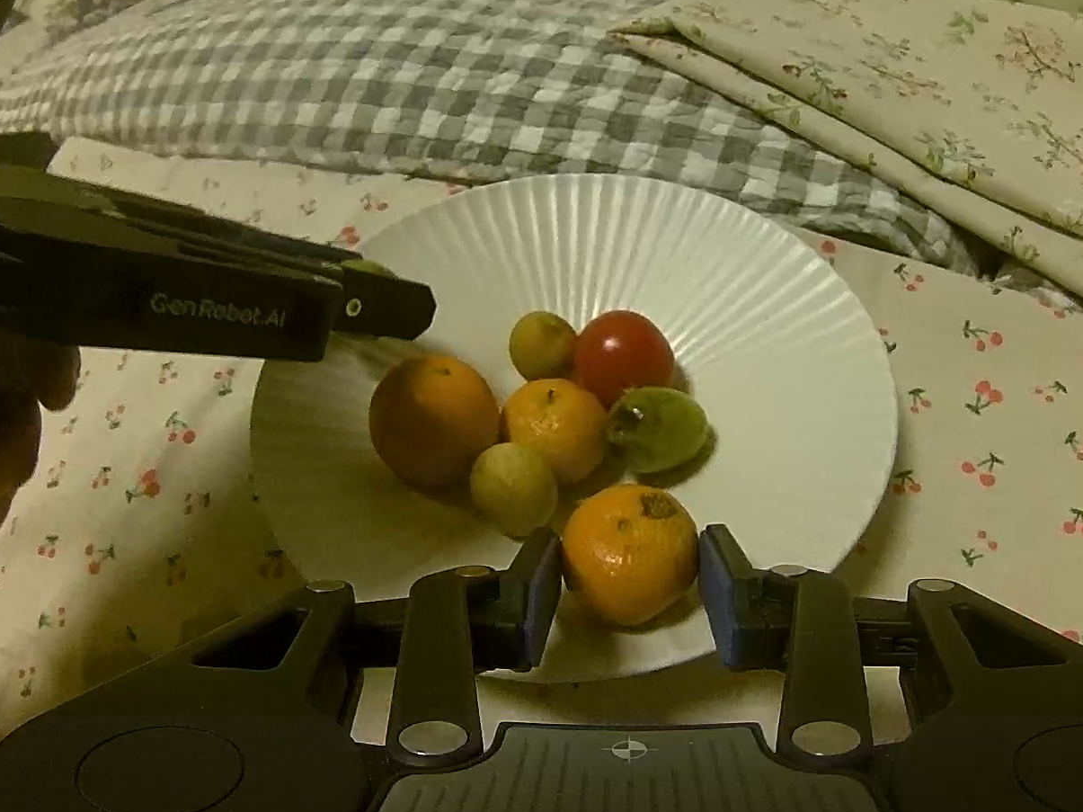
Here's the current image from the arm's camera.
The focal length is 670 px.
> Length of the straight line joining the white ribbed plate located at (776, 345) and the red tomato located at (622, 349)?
Around 5.7 cm
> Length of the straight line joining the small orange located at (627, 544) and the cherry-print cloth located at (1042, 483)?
Around 16.8 cm
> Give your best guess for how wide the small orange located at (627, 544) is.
Around 2.8 cm
